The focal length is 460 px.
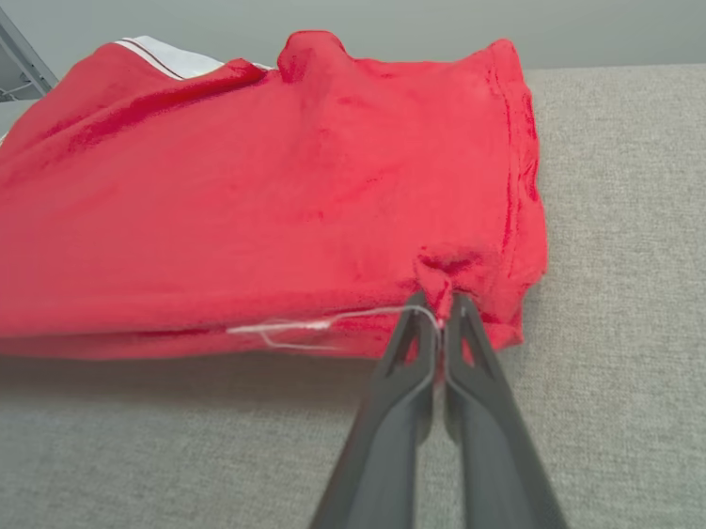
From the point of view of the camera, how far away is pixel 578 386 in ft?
0.502

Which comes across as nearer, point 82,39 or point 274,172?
point 274,172

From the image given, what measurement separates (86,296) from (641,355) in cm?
23.1

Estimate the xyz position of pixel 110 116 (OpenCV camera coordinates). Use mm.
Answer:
(-165, -102, 340)

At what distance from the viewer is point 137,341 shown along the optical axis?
198mm

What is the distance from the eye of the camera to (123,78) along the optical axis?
14.71 inches

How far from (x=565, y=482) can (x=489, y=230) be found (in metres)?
0.097

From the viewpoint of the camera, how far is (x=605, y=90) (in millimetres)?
269

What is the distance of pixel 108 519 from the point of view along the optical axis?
17.4 centimetres

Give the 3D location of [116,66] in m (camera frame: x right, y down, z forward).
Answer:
(-0.182, -0.154, 0.382)

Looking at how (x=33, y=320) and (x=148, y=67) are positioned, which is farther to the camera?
(x=148, y=67)

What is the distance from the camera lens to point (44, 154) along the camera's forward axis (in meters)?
0.334

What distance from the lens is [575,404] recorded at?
0.150 meters

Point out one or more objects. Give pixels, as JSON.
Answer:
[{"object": "red hem", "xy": [442, 279]}]

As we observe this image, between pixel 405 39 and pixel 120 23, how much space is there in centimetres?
39.6

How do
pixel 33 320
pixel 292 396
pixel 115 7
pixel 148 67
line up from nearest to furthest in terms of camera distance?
pixel 292 396, pixel 33 320, pixel 148 67, pixel 115 7

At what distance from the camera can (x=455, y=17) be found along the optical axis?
48.6cm

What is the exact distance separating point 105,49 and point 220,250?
0.275 meters
